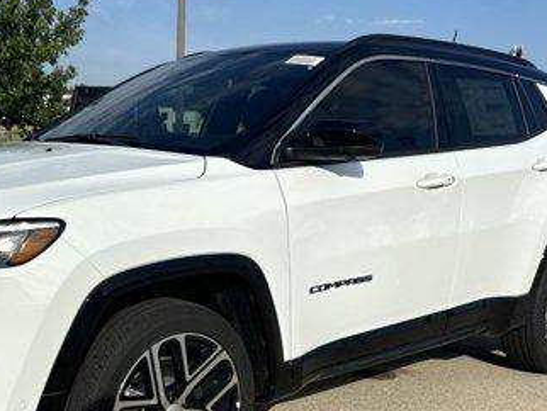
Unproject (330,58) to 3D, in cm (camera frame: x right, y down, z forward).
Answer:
(24, -63, 385)

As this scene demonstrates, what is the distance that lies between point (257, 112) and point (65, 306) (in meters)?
1.31

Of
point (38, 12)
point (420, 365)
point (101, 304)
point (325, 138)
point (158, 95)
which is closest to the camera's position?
point (101, 304)

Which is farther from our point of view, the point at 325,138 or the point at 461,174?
the point at 461,174

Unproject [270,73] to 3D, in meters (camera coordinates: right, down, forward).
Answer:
(-0.02, -0.58, 3.93)

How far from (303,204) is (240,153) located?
319 mm

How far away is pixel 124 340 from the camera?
9.38 feet

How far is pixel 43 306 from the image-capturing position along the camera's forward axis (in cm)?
262

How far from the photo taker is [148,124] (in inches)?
156

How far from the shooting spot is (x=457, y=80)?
14.8 ft

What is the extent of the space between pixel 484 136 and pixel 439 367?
1522 mm

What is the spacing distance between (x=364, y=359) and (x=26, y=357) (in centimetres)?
171

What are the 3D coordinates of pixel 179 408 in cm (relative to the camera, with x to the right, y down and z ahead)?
(-34, 74, 309)

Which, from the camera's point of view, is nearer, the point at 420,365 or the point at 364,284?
the point at 364,284

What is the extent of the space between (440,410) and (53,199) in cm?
260

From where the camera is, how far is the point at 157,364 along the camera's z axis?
2982 mm

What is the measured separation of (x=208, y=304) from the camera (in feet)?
11.0

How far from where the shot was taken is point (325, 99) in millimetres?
3717

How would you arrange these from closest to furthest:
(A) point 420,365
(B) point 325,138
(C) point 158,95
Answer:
(B) point 325,138, (C) point 158,95, (A) point 420,365

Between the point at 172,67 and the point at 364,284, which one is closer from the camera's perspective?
the point at 364,284

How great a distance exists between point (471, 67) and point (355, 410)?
6.13ft

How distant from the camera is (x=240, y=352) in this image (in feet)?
10.6

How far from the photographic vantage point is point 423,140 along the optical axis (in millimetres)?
4176
